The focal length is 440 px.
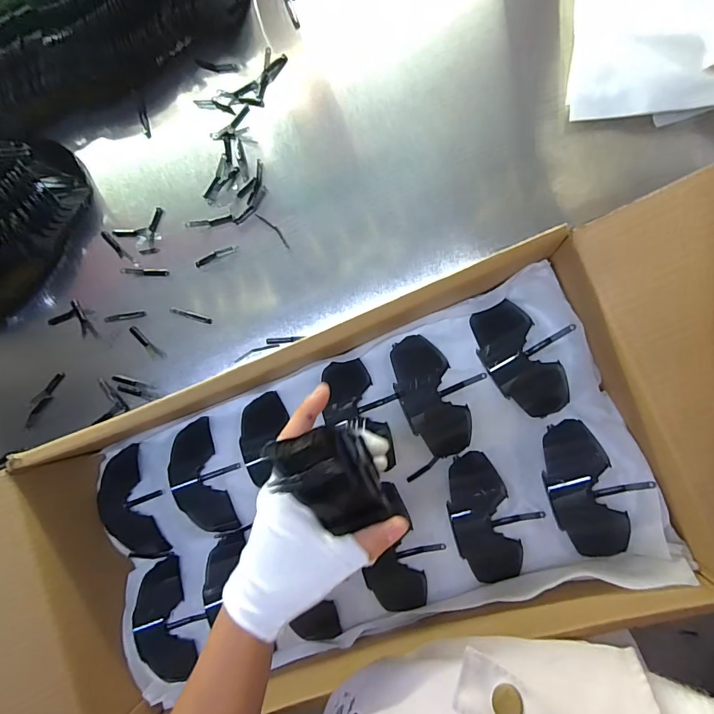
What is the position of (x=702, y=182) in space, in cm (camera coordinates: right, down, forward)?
(26.3, -13.2, 32.3)

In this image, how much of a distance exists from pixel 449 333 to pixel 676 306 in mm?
200

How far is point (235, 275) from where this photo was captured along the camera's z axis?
483 mm

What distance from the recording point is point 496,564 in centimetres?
42.8

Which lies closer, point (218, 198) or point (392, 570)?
point (392, 570)

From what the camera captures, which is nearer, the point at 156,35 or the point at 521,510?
the point at 521,510

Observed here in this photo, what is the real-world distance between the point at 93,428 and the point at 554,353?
1.478 feet

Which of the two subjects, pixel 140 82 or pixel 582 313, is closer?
pixel 582 313

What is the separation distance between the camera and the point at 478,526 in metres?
0.429

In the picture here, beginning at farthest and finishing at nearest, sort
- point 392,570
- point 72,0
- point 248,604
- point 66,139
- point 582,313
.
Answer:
1. point 66,139
2. point 72,0
3. point 392,570
4. point 582,313
5. point 248,604

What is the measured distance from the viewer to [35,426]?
513 mm

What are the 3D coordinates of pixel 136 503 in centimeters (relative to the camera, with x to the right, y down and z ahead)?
(-24.7, 16.7, 50.6)

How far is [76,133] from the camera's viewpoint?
0.542m

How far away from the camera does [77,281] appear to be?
53.4 cm

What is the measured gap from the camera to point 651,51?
38.3 cm

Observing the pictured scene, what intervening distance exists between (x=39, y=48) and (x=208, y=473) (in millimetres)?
491

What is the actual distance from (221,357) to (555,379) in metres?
0.350

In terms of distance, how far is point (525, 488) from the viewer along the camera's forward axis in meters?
0.429

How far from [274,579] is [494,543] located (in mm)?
245

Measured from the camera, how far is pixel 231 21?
51.7cm

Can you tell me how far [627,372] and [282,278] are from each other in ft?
1.112

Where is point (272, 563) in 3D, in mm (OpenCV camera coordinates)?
(-52, 131, 277)

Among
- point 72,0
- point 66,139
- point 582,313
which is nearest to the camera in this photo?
point 582,313
